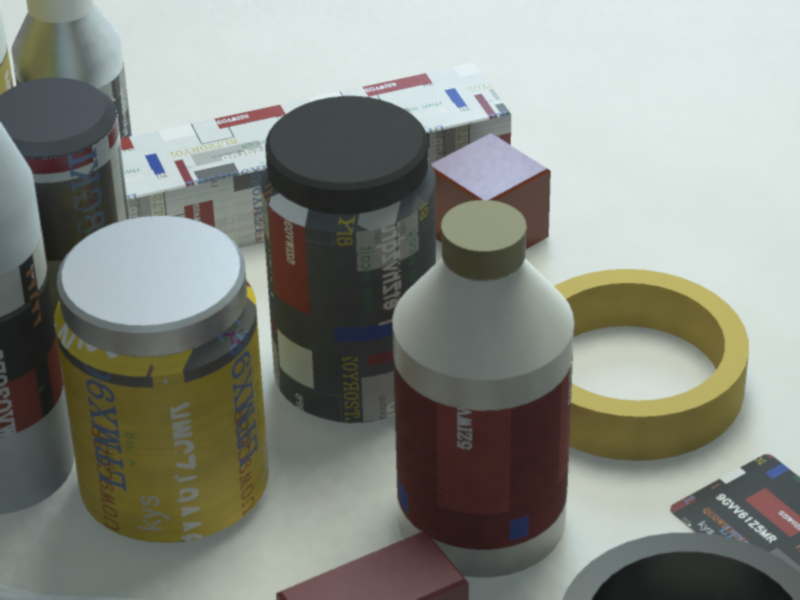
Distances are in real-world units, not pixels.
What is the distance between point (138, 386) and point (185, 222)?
72mm

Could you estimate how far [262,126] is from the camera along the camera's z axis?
1016 millimetres

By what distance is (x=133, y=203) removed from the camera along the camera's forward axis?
97.7cm

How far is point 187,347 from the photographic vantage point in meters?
0.804

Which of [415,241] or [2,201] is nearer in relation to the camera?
[2,201]

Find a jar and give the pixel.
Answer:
(343, 249)

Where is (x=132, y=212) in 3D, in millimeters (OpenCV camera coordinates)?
(-118, -39, 979)

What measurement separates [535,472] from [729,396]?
0.116m

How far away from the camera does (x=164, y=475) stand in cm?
83.5

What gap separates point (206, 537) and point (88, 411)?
7.7cm

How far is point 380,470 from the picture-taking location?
0.896 metres

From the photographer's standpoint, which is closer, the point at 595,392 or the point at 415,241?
the point at 415,241

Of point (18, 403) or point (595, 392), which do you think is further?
point (595, 392)

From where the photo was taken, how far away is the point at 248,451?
33.57 inches

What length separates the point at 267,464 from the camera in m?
0.881

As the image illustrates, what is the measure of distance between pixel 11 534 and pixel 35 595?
4.3 centimetres

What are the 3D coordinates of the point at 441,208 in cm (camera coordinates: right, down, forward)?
(1.9, -4.1, 99.9)

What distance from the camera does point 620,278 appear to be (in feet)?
3.122
